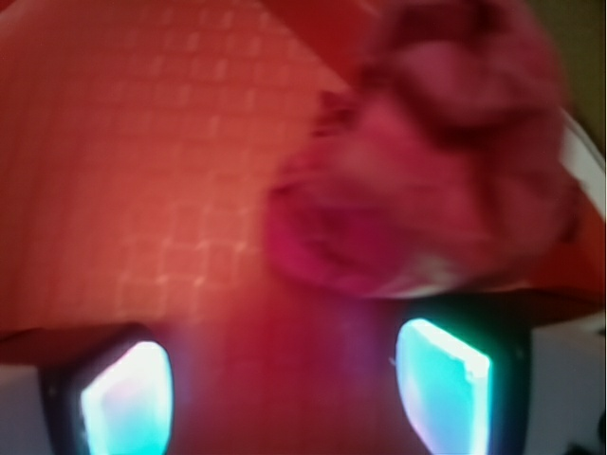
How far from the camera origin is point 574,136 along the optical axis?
0.088m

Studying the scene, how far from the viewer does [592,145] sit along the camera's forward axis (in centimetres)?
8.7

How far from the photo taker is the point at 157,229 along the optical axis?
0.285 ft

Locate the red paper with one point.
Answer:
[426, 180]
